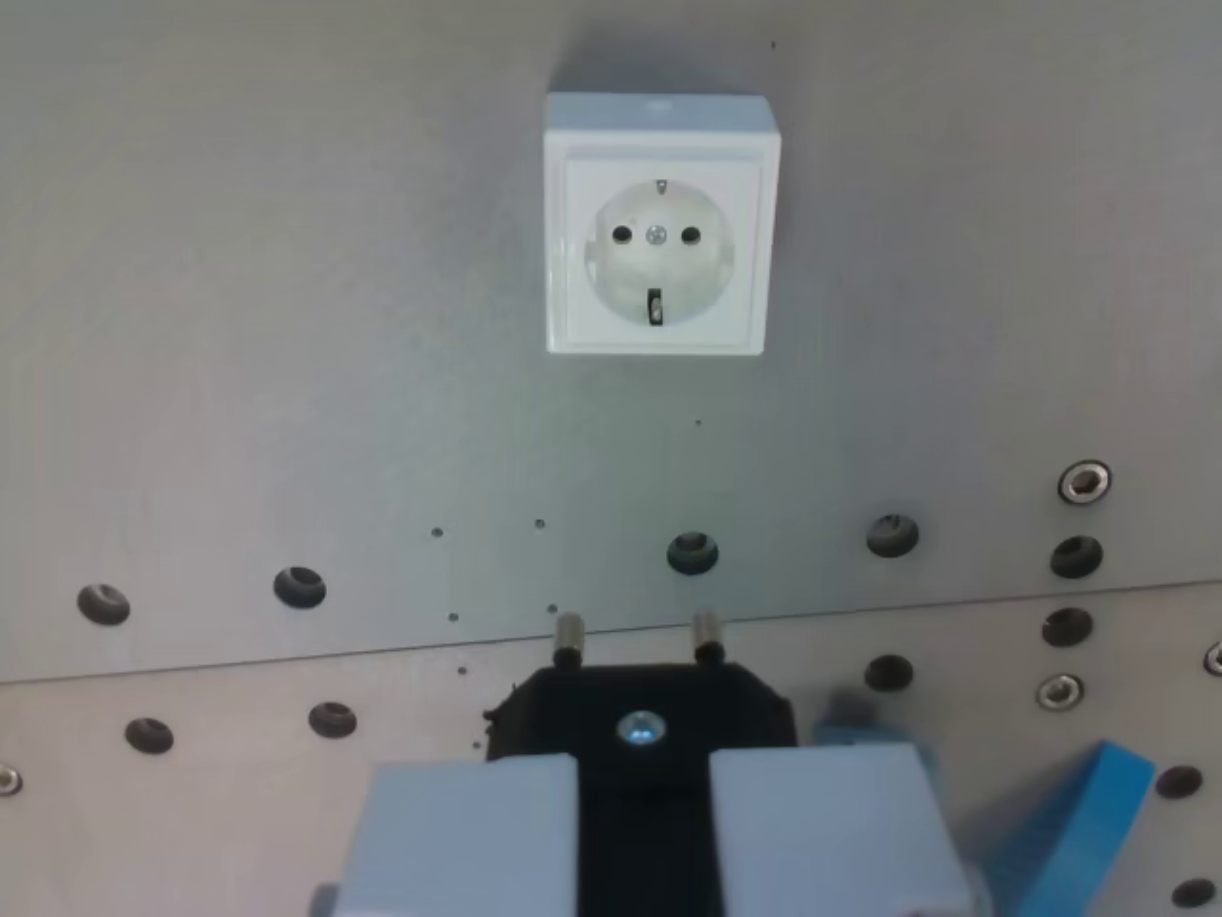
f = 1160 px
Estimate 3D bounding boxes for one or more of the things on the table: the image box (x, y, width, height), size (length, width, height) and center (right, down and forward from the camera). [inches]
- white power socket: [544, 94, 237, 261]; [2.4, 2.3, 2.0]; [0.5, -2.7, 12.9] in

